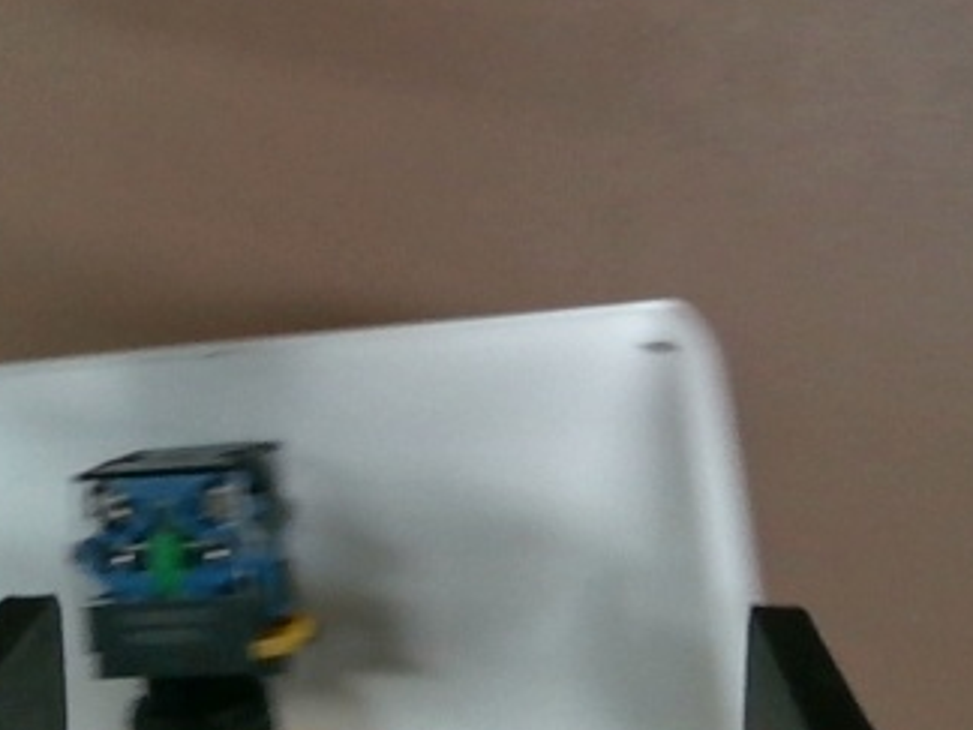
In this wrist-cam shot, should you move up or down to point straight at the point at x=187, y=635?
Answer:
down
Robot, how far forward along the tool axis is the point at x=187, y=635 from your fingertips? (in centimetres) Leave out the unit.
Answer:
5.9
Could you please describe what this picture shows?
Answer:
A blurry view of a white tray on a brown surface, holding a small dark device with blue and green parts and a yellow tab, with dark gripper fingers at the lower edges.
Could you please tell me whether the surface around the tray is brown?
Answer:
Yes, it is brown.
